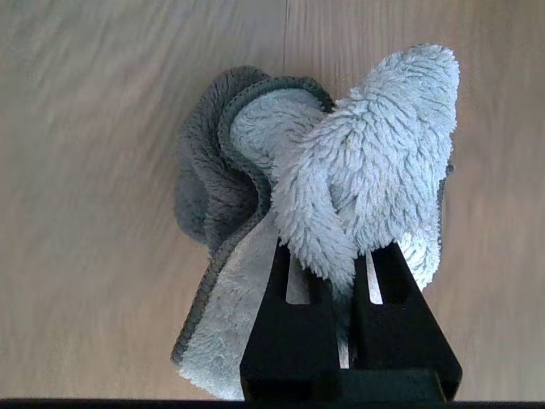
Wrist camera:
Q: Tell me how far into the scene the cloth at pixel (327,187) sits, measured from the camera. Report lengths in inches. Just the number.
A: 4
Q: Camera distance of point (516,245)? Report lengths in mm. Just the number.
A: 240
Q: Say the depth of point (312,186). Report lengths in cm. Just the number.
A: 9
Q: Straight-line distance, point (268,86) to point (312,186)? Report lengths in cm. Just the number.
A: 6
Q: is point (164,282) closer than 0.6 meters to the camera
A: yes
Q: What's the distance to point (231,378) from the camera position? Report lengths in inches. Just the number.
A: 5
